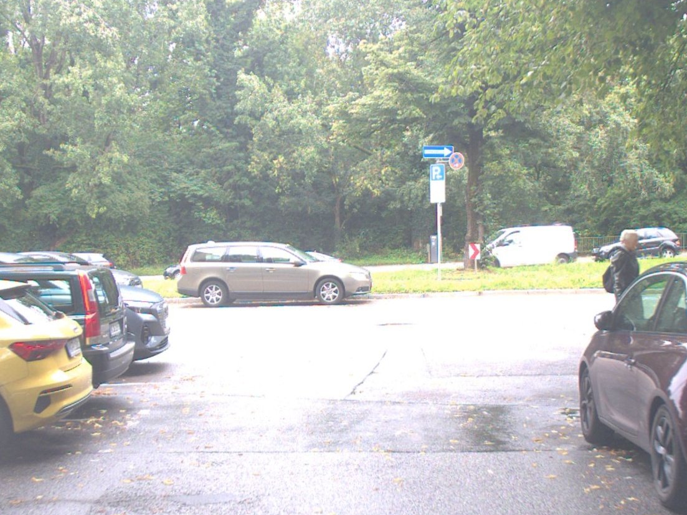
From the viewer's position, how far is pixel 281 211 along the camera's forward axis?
63.8 metres

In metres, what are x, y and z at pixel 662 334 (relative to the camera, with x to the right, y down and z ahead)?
(1.86, 0.43, 5.92)

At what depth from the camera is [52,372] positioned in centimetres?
780

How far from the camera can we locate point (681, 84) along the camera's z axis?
14.2m

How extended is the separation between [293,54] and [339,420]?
200ft

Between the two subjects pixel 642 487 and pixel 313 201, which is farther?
pixel 313 201

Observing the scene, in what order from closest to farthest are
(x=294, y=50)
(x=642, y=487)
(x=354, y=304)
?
(x=642, y=487)
(x=354, y=304)
(x=294, y=50)

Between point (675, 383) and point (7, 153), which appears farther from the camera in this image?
point (7, 153)

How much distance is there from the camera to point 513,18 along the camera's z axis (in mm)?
12185

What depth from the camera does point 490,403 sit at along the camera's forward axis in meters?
10.2

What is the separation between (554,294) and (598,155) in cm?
3416

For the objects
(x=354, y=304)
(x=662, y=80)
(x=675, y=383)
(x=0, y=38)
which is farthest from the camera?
(x=0, y=38)

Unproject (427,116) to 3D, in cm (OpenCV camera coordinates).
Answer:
(289, -463, 3478)

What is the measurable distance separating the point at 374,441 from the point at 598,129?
5268 centimetres

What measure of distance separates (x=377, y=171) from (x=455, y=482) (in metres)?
52.8

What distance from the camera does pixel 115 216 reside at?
5775cm

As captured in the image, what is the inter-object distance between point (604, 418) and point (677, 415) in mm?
2064

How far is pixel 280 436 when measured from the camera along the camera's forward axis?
349 inches

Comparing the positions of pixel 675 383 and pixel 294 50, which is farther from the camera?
pixel 294 50

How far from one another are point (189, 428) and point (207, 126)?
2104 inches

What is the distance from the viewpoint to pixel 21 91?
56.0m

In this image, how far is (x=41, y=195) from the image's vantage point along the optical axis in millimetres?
57226

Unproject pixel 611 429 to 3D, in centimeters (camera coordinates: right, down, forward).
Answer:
(220, 135, 830)
